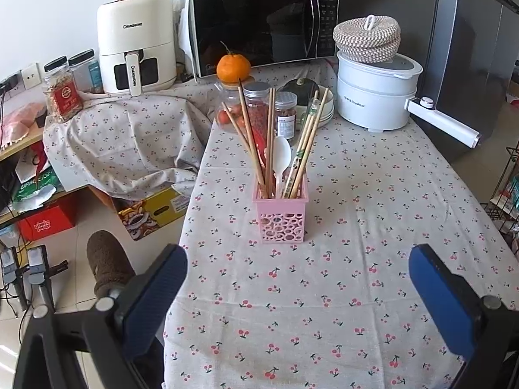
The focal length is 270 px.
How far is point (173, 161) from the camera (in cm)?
76.7
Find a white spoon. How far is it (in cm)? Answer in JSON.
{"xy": [281, 147], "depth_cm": 39.2}
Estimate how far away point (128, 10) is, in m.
0.483
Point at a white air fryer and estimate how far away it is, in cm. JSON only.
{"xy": [134, 28], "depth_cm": 51.9}
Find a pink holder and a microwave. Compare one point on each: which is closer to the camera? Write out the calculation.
Pink holder: at (281, 217), depth ≈ 37.7 cm
Microwave: at (271, 22), depth ≈ 66.2 cm
Compare the depths: 37.7 < 66.2
Answer: pink holder
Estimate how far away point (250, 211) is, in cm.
46.7
